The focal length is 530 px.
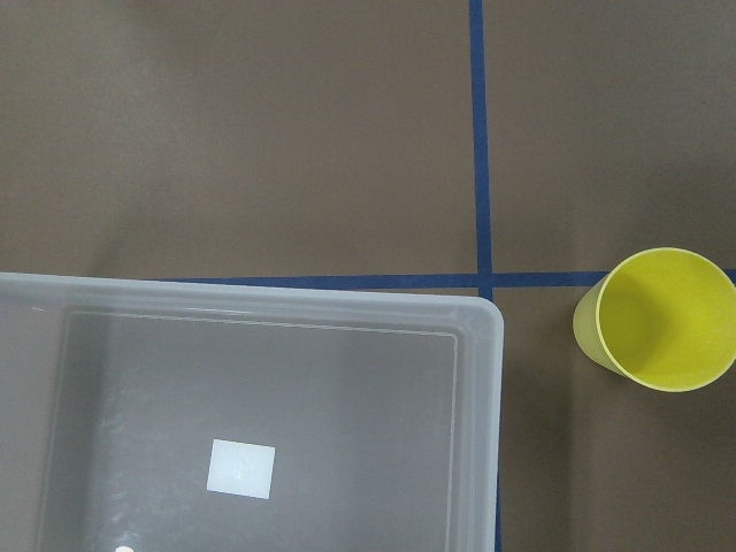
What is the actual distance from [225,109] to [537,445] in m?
0.310

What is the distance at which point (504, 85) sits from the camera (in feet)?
1.200

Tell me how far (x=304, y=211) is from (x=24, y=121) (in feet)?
0.717

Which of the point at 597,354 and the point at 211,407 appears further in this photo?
the point at 211,407

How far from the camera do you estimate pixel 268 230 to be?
0.368m

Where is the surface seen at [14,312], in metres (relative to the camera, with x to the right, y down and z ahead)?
(-0.247, 0.023, 0.372)

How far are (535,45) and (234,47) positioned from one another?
211 mm

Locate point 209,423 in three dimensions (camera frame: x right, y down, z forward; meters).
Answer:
(-0.106, 0.096, 0.356)

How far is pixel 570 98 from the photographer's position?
1.187 feet

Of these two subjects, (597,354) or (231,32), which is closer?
(597,354)

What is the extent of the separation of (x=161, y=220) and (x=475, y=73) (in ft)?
0.788

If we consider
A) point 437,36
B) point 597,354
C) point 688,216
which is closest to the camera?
point 597,354

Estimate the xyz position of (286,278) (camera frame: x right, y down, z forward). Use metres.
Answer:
(-0.056, 0.000, 0.364)

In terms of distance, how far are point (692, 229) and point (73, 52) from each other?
17.73 inches

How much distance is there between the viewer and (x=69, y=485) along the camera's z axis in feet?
1.179

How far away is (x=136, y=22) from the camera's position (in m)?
0.389

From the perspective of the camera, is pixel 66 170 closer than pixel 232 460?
No

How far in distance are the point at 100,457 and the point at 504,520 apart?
0.269 m

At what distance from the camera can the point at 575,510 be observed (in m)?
0.335

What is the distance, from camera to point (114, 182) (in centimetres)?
37.9

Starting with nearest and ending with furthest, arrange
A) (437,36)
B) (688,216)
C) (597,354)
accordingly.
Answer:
(597,354)
(688,216)
(437,36)

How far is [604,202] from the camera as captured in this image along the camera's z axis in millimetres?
353

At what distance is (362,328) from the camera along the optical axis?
1.163 ft
